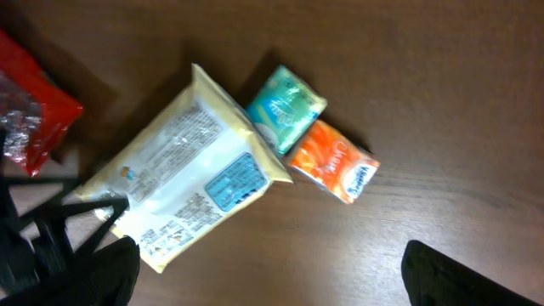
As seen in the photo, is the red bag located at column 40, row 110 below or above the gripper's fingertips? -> above
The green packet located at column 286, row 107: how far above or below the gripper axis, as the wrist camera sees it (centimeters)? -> up: 0.6
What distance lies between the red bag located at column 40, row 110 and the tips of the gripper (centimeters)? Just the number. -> 28.9
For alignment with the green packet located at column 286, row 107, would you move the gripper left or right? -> right
